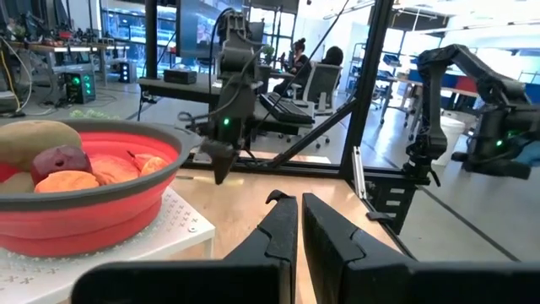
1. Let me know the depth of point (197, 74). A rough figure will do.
The distance between the camera and point (197, 74) comes out to 1.4 m.
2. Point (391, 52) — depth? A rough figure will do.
The estimated depth of point (391, 52) from the camera is 5.0 m.
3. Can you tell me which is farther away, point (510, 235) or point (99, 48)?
Ranking point (510, 235) and point (99, 48) by depth, the farther comes out as point (99, 48).
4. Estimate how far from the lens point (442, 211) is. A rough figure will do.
The camera is separated from point (442, 211) by 2.6 m.
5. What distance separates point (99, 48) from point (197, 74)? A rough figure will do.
The estimated distance from point (197, 74) to point (99, 48) is 4.6 m.
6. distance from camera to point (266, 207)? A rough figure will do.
In camera coordinates, point (266, 207) has a depth of 0.6 m.
